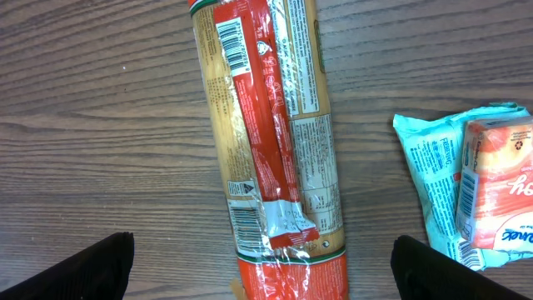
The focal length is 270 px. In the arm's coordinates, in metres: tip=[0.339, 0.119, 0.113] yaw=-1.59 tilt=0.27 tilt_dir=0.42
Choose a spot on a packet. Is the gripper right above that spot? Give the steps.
Packet: pixel (495, 209)
Where the gripper would land: (279, 180)
Offset right in the image ≈ 0.122 m
Offset up in the image ≈ -0.009 m
Image right, in the arm's axes = (cos(yaw), sin(yaw)) = (cos(-1.59), sin(-1.59)) = (-0.019, -1.000)
Image up, in the arm's axes = (-sin(yaw), cos(yaw)) = (1.000, -0.019)
Move = offset right · image right + offset up · image up = 0.122 · (-0.019, -1.000) + (-0.009) · (1.000, -0.019) = (-0.011, -0.122) m
Goal = tip + move = (0.339, 0.119) + (-0.011, -0.122) = (0.328, -0.003) m
Length of the move = √((-0.011)² + (-0.122)²) = 0.122 m
Lined up (within 0.02 m)? 0.122 ≥ 0.02, so no
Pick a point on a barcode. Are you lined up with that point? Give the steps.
Barcode: pixel (228, 28)
Where the gripper would land: (279, 180)
Offset right in the image ≈ -0.031 m
Offset up in the image ≈ 0.092 m
Image right, in the arm's axes = (cos(yaw), sin(yaw)) = (cos(-1.59), sin(-1.59)) = (-0.019, -1.000)
Image up, in the arm's axes = (-sin(yaw), cos(yaw)) = (1.000, -0.019)
Move = offset right · image right + offset up · image up = -0.031 · (-0.019, -1.000) + 0.092 · (1.000, -0.019) = (0.093, 0.029) m
Goal = tip + move = (0.339, 0.119) + (0.093, 0.029) = (0.432, 0.148) m
Length of the move = √(0.093² + 0.029²) = 0.097 m
Lined up (within 0.02 m)? 0.097 ≥ 0.02, so no
